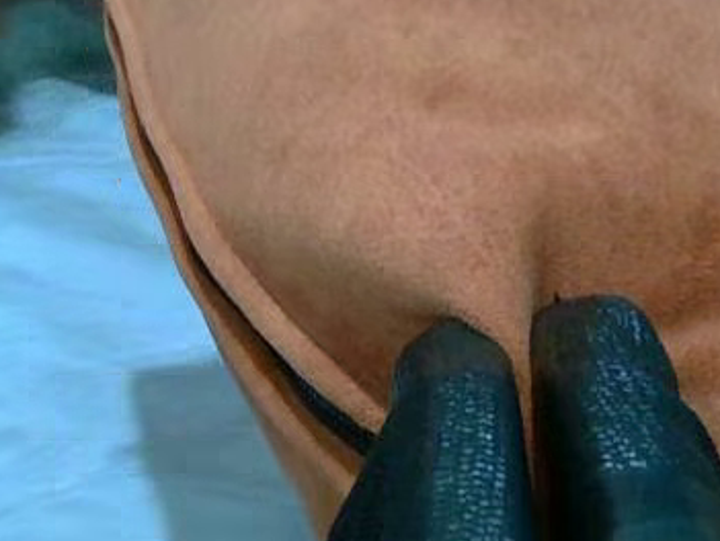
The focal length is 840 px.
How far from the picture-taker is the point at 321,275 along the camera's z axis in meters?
0.110

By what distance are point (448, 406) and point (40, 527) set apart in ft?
1.377

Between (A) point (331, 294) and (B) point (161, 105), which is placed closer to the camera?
(A) point (331, 294)

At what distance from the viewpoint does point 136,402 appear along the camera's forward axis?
1.663ft

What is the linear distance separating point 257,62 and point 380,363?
6.5 centimetres

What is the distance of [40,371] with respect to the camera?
535 mm

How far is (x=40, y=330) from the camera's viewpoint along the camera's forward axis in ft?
1.854

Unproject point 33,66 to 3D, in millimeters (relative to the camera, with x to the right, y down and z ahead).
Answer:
(-332, -210, 904)

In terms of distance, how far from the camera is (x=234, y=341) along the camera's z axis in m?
0.135

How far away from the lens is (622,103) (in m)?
0.119

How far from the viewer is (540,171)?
0.108m

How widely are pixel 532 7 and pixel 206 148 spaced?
59 millimetres

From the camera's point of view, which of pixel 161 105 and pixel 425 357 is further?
pixel 161 105

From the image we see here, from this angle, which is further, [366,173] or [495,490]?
[366,173]

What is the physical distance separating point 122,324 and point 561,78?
48.4 centimetres

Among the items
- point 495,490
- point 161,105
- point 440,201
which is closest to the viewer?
point 495,490

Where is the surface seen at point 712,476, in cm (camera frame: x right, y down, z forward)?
(2.7, 1.6, 6.2)

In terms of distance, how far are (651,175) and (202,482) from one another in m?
0.382

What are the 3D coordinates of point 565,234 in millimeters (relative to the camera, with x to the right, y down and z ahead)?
(26, -5, 105)

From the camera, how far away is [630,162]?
0.112 m

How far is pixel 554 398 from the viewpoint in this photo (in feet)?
0.244

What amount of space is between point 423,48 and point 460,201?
1.51 inches

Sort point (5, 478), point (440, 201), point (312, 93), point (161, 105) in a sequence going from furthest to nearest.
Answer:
1. point (5, 478)
2. point (161, 105)
3. point (312, 93)
4. point (440, 201)
